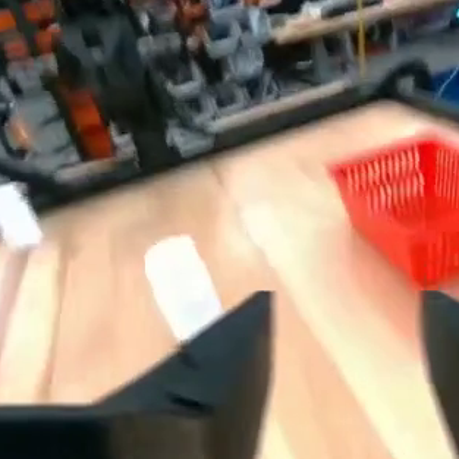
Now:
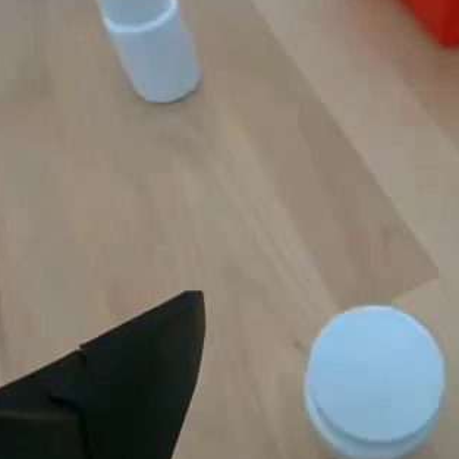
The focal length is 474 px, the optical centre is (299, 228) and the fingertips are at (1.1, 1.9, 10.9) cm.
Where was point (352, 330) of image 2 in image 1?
out of view
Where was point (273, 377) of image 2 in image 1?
out of view
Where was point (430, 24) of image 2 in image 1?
[405, 271]
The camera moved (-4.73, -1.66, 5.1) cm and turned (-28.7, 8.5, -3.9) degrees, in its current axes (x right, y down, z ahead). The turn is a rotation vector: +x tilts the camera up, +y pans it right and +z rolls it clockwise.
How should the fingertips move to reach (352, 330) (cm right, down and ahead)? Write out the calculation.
Match in image 1: out of view, so can't triangulate
Depth ≈ 13.6 cm
Right of the camera = (x - centre x) × depth / focal length = (352 - 299) × 13.6 / 474 = 1.5 cm
Down from the camera = (y - centre y) × depth / focal length = (330 - 228) × 13.6 / 474 = 2.9 cm
Offset = (right, down, depth) - fingertips = (1.5, 2.9, 13.6) - (1.1, 1.9, 10.9) = (0.4, 1.0, 2.7) cm
Would closing now pinch that exact spot? no
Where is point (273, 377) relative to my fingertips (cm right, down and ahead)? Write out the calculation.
Match in image 1: out of view, so can't triangulate
Depth ≈ 19.2 cm
Right of the camera = (x - centre x) × depth / focal length = (273 - 299) × 19.2 / 474 = -1.1 cm
Down from the camera = (y - centre y) × depth / focal length = (377 - 228) × 19.2 / 474 = 6.0 cm
Offset = (right, down, depth) - fingertips = (-1.1, 6.0, 19.2) - (1.1, 1.9, 10.9) = (-2.2, 4.1, 8.3) cm
Would closing now pinch that exact spot? no
